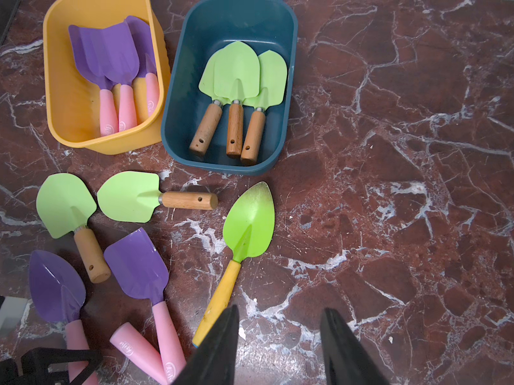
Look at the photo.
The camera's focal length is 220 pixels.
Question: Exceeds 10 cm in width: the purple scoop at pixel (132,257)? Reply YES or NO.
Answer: NO

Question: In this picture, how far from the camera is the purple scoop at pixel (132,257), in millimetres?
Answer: That's 309 mm.

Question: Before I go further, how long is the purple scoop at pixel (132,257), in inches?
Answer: Around 3.9 in long.

